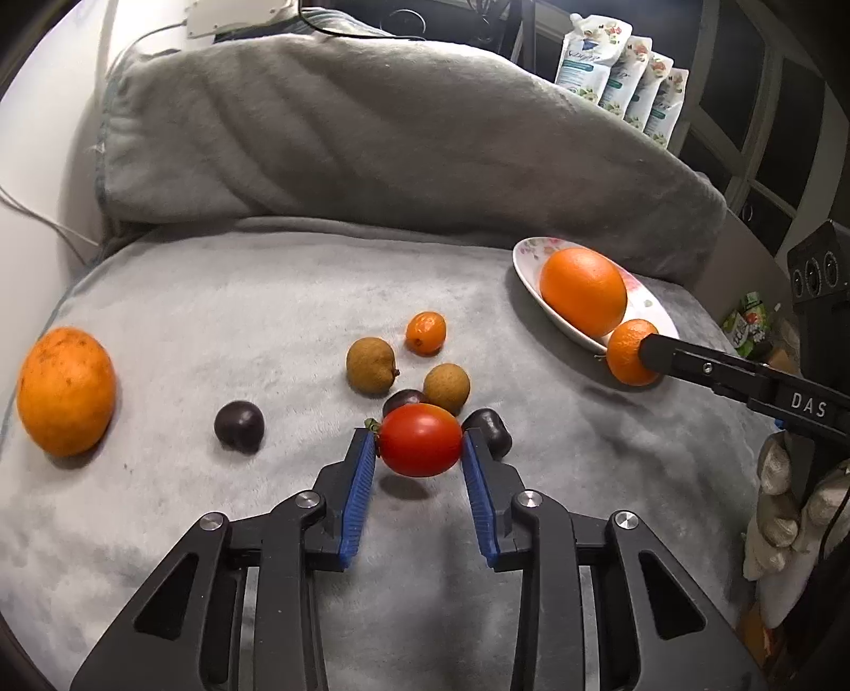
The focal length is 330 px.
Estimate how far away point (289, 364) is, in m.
0.175
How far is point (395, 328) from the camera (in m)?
0.212
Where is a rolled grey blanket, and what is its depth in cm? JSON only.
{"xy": [372, 133], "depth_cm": 22.3}
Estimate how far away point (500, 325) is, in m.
0.235
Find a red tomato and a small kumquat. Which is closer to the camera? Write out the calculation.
Red tomato: at (421, 438), depth ≈ 11.5 cm
Small kumquat: at (425, 334), depth ≈ 19.3 cm
Comparison: 11.5 < 19.3
Closer: red tomato
